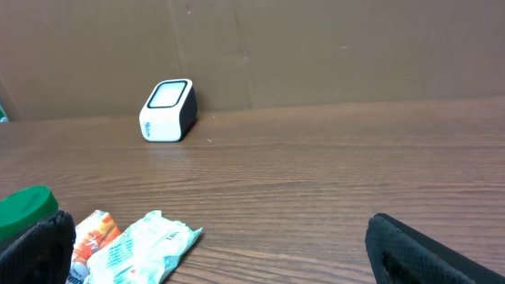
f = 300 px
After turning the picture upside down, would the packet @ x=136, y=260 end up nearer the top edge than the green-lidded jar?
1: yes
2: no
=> 1: yes
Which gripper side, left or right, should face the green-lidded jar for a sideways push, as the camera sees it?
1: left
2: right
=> 1: left
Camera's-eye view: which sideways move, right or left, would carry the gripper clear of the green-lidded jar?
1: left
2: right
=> 2: right
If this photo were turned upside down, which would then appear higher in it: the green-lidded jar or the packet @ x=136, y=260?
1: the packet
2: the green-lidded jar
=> 1: the packet
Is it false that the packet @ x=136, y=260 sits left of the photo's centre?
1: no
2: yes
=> 1: no
